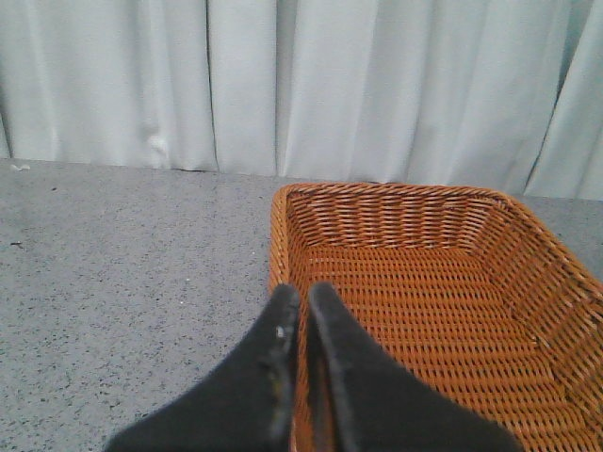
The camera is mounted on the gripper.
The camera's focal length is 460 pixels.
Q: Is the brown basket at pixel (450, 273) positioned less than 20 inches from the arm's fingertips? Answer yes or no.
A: yes
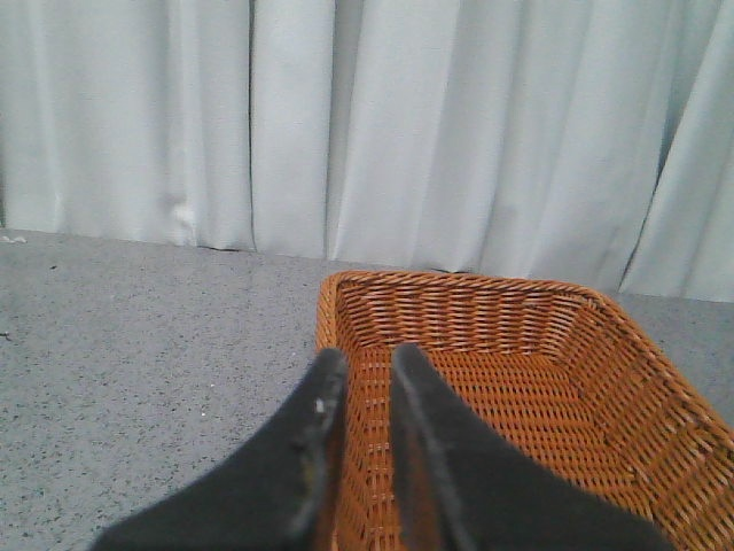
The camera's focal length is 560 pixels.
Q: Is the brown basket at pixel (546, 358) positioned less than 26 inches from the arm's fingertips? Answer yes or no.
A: yes
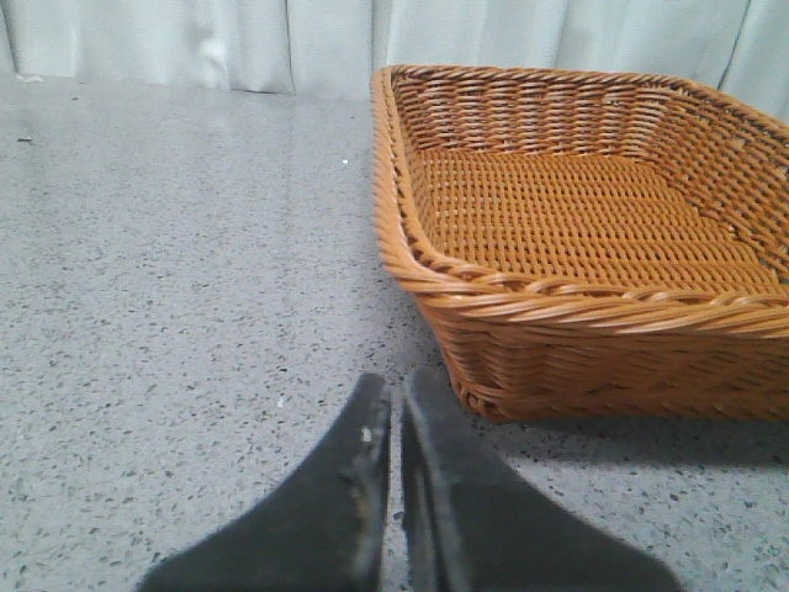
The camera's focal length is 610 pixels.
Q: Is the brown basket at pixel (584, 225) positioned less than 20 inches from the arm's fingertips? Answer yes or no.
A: yes
